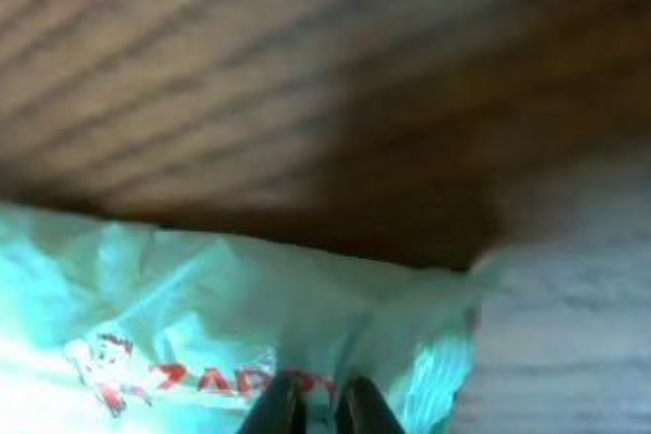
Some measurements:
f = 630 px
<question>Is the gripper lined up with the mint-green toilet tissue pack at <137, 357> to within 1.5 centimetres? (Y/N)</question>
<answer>N</answer>
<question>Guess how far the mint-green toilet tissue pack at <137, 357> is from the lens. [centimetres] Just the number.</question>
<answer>9.7</answer>
